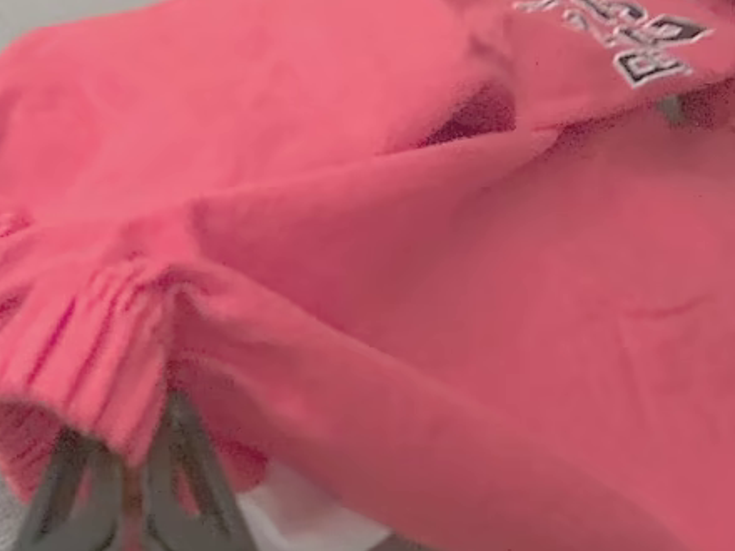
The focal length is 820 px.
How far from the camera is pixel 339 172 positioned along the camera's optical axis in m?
0.156

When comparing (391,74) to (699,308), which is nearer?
(391,74)

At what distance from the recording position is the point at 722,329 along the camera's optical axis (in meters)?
0.221

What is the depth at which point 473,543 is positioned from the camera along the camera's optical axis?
135 millimetres

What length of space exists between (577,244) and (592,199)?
0.021m

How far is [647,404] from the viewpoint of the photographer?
19.9 cm

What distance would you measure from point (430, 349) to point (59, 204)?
8.2 centimetres

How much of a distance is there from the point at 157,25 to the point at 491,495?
13.5cm

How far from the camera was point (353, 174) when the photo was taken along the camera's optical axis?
0.158 metres

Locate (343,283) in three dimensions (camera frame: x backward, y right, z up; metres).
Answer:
(-0.162, -0.005, -0.001)

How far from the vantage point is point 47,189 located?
15.8 cm

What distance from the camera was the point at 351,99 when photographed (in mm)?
185

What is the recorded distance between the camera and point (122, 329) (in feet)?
0.298

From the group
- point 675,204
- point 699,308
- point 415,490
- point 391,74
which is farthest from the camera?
point 675,204

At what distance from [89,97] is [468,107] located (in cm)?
8.8

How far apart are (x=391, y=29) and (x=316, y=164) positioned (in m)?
0.059

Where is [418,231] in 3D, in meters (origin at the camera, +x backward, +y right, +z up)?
(-0.180, 0.010, 0.009)

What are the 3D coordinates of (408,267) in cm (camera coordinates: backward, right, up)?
(-18.1, 0.8, 0.1)

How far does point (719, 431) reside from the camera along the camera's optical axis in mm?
202

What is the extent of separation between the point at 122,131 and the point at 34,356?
0.093 m

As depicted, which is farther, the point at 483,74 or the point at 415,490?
the point at 483,74

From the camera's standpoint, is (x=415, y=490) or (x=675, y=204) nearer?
(x=415, y=490)

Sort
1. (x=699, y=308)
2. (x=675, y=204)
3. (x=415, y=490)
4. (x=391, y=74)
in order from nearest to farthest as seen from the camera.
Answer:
(x=415, y=490) → (x=391, y=74) → (x=699, y=308) → (x=675, y=204)
